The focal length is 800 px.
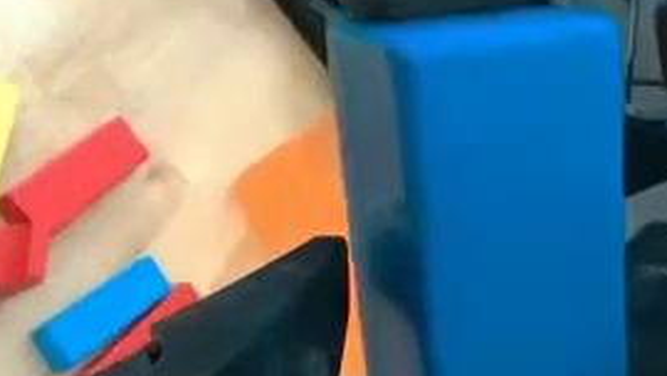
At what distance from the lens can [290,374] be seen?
0.09 meters

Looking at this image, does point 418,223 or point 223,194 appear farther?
point 223,194

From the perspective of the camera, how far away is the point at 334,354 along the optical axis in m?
0.10

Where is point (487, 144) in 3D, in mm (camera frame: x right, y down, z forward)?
(18, -5, 90)

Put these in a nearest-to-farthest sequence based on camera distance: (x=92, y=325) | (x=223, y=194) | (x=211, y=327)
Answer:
1. (x=211, y=327)
2. (x=92, y=325)
3. (x=223, y=194)

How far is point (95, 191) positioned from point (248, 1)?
245mm

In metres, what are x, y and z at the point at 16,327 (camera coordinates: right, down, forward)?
(-0.150, 0.067, 0.429)

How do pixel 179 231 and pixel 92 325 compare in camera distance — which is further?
pixel 179 231

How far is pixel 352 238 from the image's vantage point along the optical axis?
0.366ft

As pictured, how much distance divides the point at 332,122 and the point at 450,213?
48.9 cm

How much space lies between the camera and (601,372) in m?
0.10

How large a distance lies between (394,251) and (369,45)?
0.03 meters

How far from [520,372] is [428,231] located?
2.4cm

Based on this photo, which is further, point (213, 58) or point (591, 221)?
point (213, 58)

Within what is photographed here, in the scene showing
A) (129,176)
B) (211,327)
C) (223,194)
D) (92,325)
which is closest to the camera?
(211,327)

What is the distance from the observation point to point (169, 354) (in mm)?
77

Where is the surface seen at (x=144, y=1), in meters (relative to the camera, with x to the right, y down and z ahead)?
(-0.124, -0.126, 0.566)

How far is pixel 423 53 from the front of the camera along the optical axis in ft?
0.29

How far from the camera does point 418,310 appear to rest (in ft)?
0.31

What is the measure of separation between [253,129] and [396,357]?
0.51 m

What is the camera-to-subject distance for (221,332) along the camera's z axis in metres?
0.08

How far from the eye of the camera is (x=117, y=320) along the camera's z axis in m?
0.45

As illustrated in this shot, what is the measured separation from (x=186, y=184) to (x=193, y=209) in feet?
0.06
